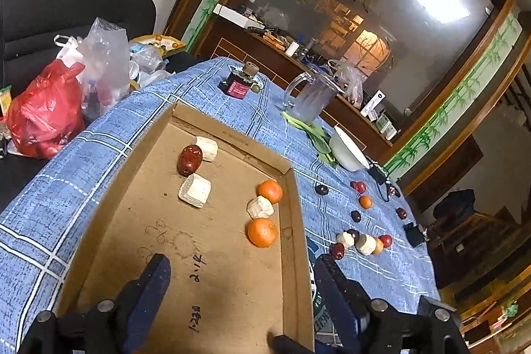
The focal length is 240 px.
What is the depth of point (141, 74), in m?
0.835
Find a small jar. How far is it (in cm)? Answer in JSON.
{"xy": [238, 82], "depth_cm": 48.6}
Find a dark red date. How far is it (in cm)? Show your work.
Position in the image: (191, 157)
Edges: (183, 176), (196, 145)
Apparent size = √((196 - 183)² + (176 - 145)²) = 34 px
True size ≈ 4.1 cm
Distance from the camera = focal length × true size / apparent size = 240 × 4.1 / 34 = 28.9 cm
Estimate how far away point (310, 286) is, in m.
0.225
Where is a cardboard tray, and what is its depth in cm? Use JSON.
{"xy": [251, 293], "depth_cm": 22.3}
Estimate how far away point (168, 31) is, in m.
1.196
